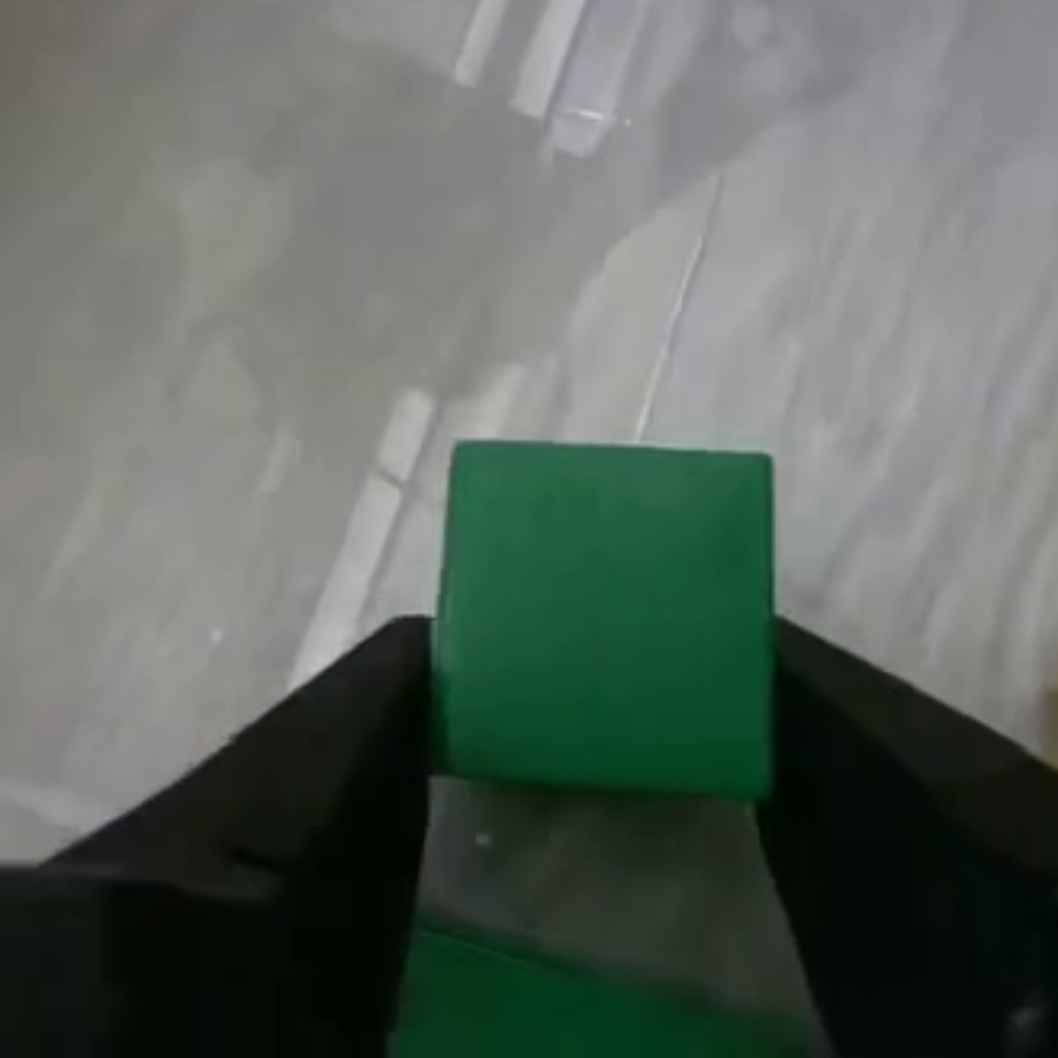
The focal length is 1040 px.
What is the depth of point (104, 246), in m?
0.140
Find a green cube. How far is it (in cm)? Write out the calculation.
Location: (602, 609)
Opposite edges: (599, 787), (613, 450)
Apparent size = sqrt((613 - 599)**2 + (787 - 450)**2) = 337 px
Real size ~ 2.9 cm
Distance = focal length * real size / apparent size = 1040 * 2.9 / 337 = 8.9 cm
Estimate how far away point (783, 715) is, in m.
0.090
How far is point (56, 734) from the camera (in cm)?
12.3
